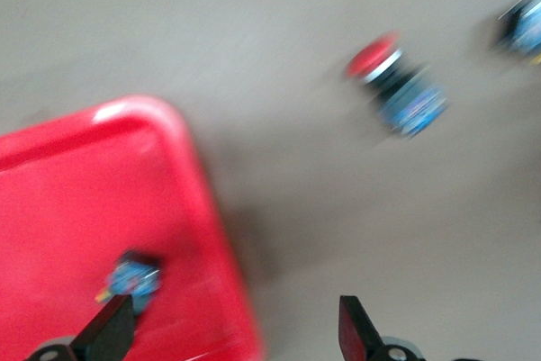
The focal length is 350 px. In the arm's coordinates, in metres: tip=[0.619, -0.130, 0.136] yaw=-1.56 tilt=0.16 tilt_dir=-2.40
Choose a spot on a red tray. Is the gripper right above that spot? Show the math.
Red tray: pixel (77, 189)
Where the gripper would land: (229, 210)
Offset right in the image ≈ -0.122 m
Offset up in the image ≈ 0.024 m
Image right, in the arm's axes = (cos(yaw), sin(yaw)) = (cos(-1.56), sin(-1.56)) = (0.011, -1.000)
Image up, in the arm's axes = (-sin(yaw), cos(yaw)) = (1.000, 0.011)
Move = offset right × image right + offset up × image up = -0.122 × (0.011, -1.000) + 0.024 × (1.000, 0.011) = (0.023, 0.122) m
Target = tip + move = (0.619, -0.130) + (0.023, 0.122) = (0.642, -0.008) m
Length of the move = √(0.023² + 0.122²) = 0.124 m
Lined up (within 0.02 m)? 0.124 ≥ 0.02, so no
